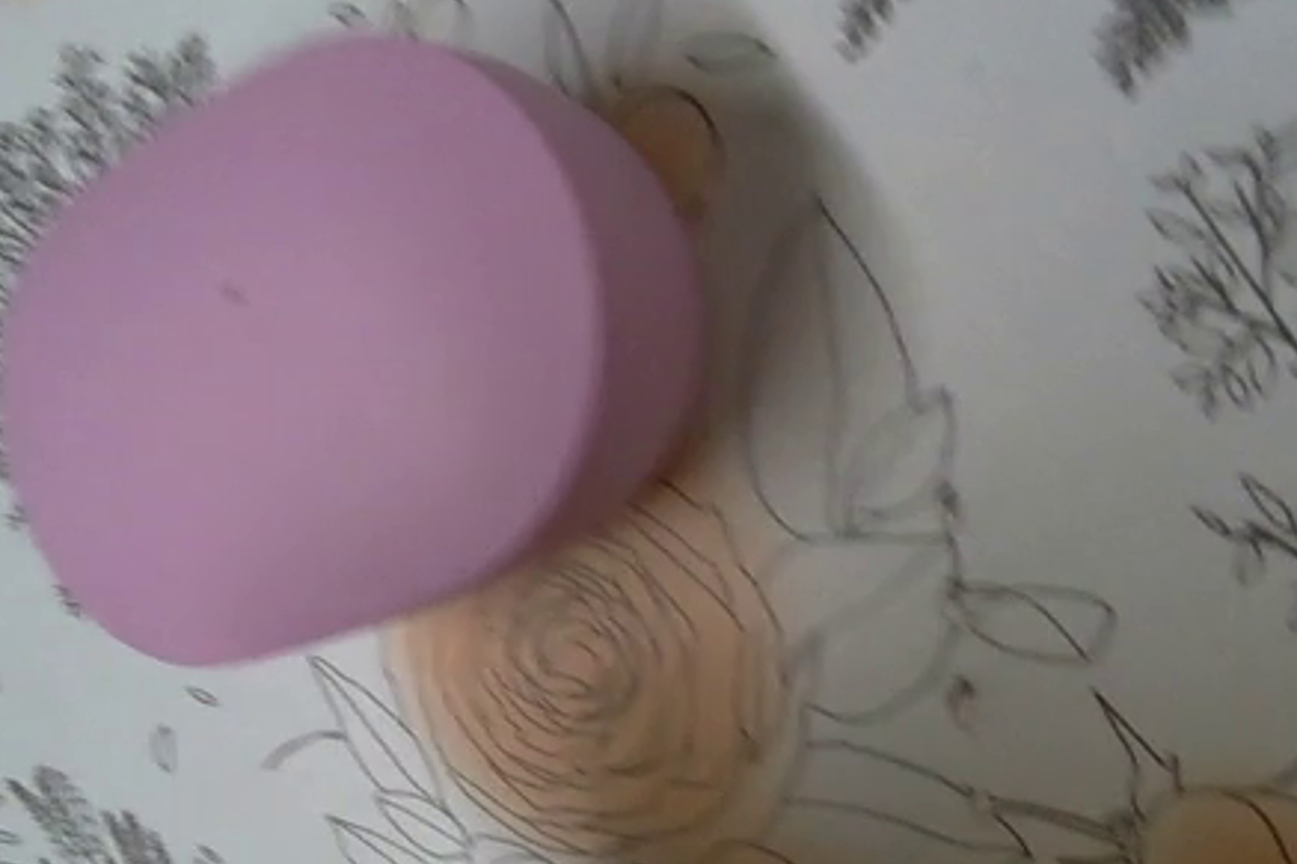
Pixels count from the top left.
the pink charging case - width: 0.04 meters
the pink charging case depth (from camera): 0.08 meters
